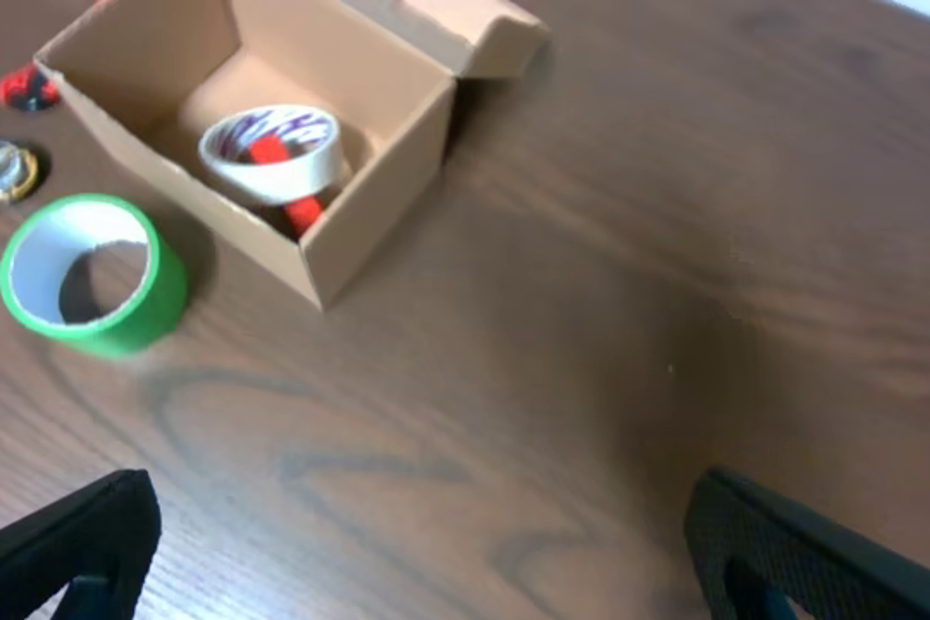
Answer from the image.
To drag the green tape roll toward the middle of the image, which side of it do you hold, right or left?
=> right
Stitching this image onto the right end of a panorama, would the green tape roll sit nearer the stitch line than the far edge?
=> yes
